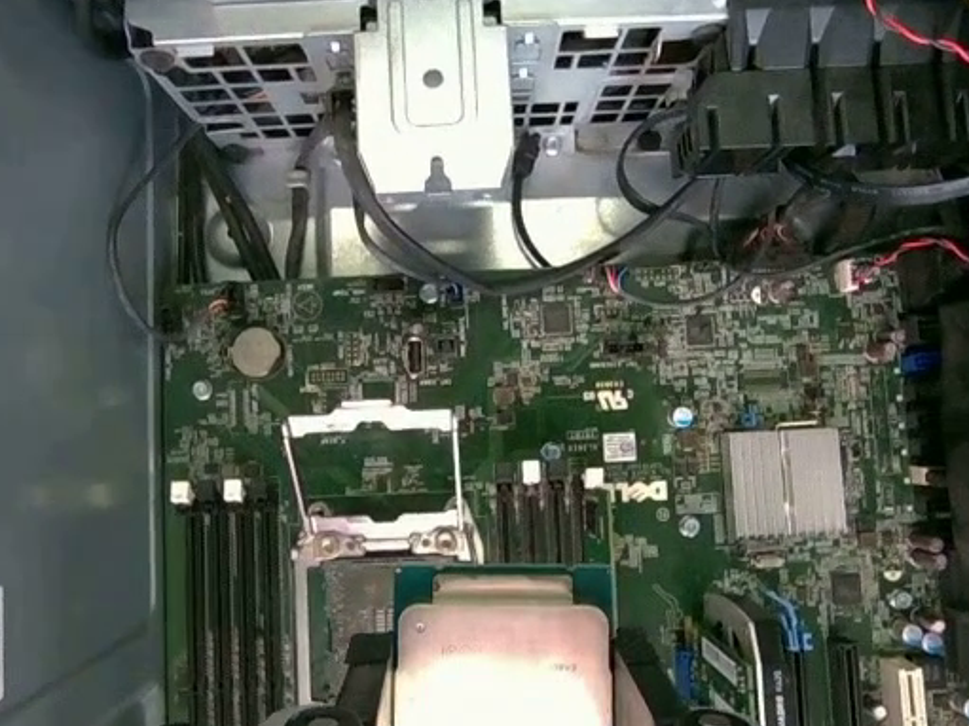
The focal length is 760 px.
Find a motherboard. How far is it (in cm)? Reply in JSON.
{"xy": [713, 452], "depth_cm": 30.3}
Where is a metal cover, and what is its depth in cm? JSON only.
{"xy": [503, 685], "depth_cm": 14.7}
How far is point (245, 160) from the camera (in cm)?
33.4
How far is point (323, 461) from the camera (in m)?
0.304
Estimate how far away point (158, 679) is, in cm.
29.3
